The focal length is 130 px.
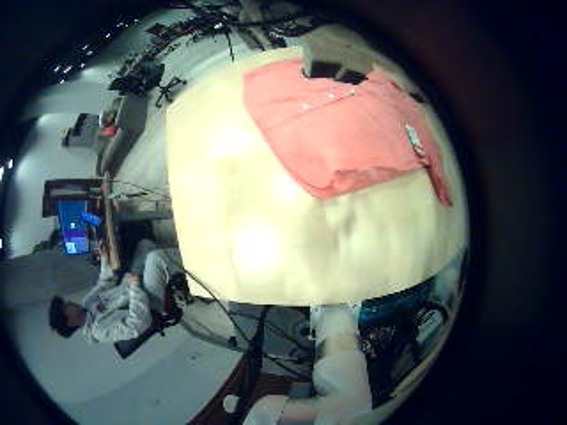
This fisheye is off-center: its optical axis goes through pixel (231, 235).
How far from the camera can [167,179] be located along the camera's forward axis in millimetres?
1524

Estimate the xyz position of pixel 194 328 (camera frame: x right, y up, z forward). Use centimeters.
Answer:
(-55.5, -137.9, 167.3)

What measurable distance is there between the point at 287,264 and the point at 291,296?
0.255 feet

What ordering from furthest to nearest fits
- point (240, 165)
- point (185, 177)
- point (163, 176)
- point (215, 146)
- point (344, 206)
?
point (163, 176) > point (185, 177) > point (215, 146) > point (240, 165) > point (344, 206)

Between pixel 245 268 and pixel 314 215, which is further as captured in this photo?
pixel 245 268

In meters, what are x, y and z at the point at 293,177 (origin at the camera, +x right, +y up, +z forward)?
(0.121, 0.114, 0.234)

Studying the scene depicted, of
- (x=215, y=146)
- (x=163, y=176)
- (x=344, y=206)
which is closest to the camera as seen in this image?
(x=344, y=206)

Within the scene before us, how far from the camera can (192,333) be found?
1.689 m

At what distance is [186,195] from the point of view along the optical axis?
14.73 inches

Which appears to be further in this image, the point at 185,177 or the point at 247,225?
the point at 185,177

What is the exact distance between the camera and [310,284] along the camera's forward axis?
243mm

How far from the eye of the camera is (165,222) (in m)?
1.632

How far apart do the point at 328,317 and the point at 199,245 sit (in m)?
0.369

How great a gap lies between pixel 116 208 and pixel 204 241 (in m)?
2.665

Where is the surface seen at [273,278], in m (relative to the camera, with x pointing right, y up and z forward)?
(0.095, -0.098, 0.282)

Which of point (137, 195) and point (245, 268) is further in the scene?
point (137, 195)

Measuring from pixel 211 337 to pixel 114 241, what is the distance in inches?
66.40

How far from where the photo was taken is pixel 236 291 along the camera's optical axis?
33.5 cm

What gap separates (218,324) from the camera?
144.1cm

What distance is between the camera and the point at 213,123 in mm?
297

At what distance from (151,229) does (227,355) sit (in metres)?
1.970

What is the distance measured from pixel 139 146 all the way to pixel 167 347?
3.482 m

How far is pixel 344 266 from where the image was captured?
0.677 feet
